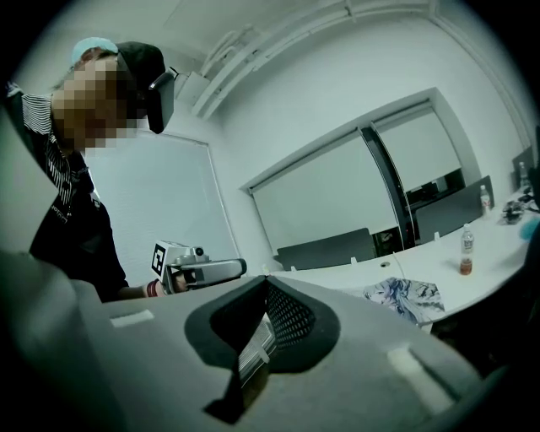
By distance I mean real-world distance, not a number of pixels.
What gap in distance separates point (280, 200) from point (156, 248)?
3.878ft

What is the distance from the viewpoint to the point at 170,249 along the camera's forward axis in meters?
0.19

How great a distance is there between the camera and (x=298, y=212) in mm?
1221

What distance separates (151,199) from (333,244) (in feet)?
4.58

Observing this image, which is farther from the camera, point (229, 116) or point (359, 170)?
point (229, 116)

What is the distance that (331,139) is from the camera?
0.94 m

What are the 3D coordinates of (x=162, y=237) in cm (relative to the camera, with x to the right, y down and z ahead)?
(-74.1, 16.4, 73.5)

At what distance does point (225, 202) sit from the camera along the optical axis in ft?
4.10

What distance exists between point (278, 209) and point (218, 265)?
1.19 metres

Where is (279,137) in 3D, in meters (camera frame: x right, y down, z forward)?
(0.103, -0.714, 1.077)

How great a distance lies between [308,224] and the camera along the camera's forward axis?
1176 millimetres

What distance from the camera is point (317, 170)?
42.11 inches

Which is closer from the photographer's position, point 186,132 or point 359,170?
point 359,170

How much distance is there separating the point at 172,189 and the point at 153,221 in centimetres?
30.3

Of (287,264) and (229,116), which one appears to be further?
(229,116)

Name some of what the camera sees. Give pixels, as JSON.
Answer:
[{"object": "mat", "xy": [406, 298]}]

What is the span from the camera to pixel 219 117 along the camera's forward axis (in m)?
1.54

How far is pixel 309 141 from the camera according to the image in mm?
931
